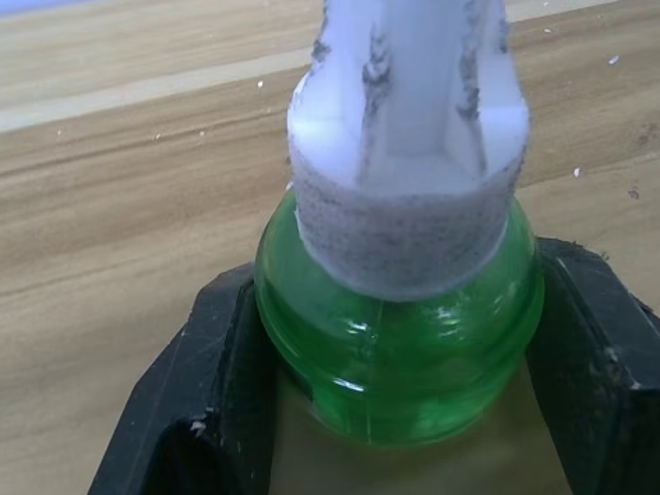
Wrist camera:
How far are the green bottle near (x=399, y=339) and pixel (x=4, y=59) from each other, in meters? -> 0.156 m
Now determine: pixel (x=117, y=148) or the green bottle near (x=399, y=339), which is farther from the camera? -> pixel (x=117, y=148)
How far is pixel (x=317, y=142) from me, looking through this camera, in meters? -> 0.058 m
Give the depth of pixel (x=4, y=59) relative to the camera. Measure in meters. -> 0.162 m
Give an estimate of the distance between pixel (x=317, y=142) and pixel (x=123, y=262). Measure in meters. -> 0.071 m
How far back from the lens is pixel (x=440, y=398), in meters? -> 0.073 m
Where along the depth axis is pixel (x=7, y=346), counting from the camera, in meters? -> 0.102 m
